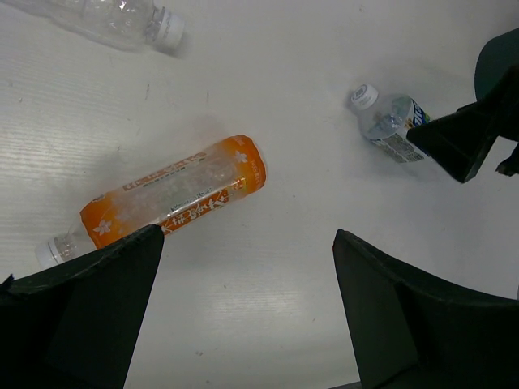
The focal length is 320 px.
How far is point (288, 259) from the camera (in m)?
0.41
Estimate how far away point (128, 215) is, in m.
0.27
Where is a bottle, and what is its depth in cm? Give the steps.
Location: (193, 186)
Opposite edges: (37, 258), (260, 157)
Apparent size = sqrt((260 - 37)^2 + (258 - 157)^2) = 245 px
Real size ≈ 21.4 cm
Depth = focal length * real size / apparent size = 320 * 21.4 / 245 = 28.0 cm
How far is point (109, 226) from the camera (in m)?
0.26
